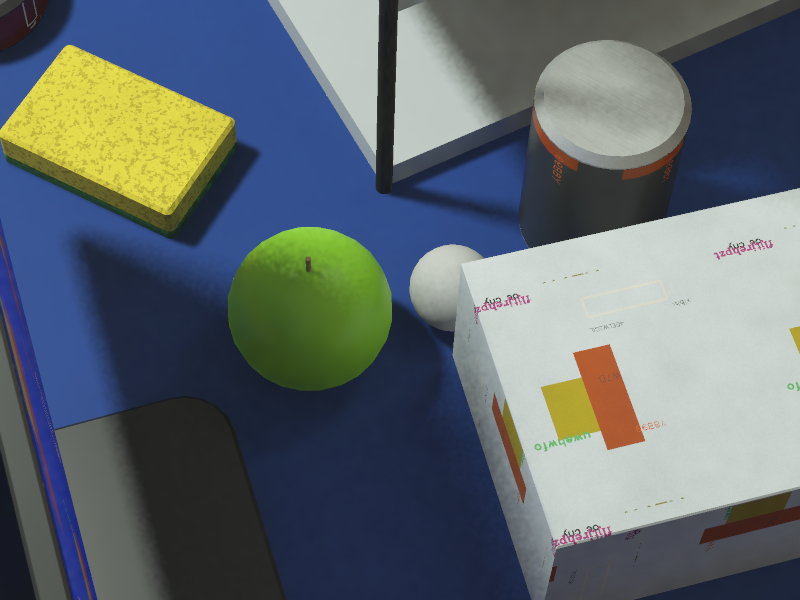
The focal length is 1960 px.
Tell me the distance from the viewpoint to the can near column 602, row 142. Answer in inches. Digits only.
35.6
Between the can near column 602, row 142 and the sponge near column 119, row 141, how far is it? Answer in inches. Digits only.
10.1
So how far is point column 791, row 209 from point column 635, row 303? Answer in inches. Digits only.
3.6
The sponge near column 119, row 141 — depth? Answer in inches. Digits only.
39.4
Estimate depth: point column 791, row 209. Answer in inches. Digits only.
35.9
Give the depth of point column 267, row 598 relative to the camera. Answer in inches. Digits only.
35.2
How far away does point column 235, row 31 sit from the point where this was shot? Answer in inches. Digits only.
42.1
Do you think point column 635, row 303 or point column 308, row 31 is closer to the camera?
point column 635, row 303
